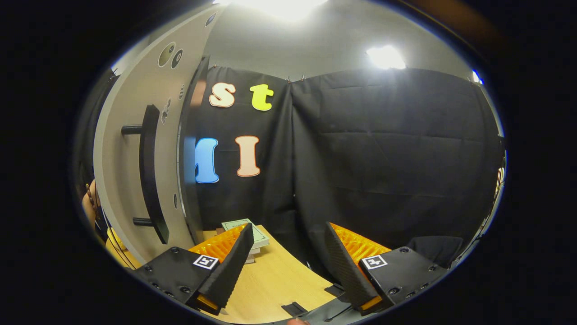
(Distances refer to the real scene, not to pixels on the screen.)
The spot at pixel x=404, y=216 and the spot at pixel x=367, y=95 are 0.804 meters apart.
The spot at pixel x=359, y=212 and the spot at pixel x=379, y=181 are 0.232 meters apart.
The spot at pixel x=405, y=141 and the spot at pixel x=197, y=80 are 0.924 meters apart.
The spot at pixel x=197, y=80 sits 0.302 meters from the camera.
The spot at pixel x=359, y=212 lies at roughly 0.711 meters from the camera.
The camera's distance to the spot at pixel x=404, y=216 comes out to 0.542 meters.
